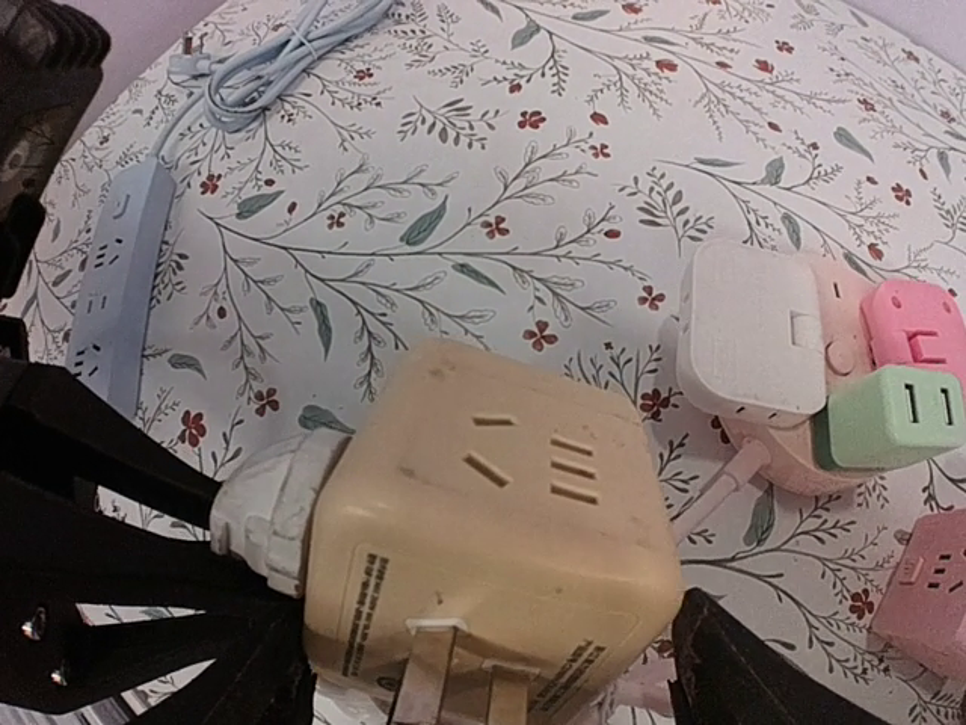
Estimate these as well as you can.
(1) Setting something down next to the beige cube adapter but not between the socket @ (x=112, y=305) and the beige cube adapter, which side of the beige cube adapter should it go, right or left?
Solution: Right.
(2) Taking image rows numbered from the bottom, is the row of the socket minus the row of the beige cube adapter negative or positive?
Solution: Positive.
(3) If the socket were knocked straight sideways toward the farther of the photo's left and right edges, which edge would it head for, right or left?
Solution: Right.
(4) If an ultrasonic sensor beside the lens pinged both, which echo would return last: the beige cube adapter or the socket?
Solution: The socket.
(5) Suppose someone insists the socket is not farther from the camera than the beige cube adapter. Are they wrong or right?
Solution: Wrong.
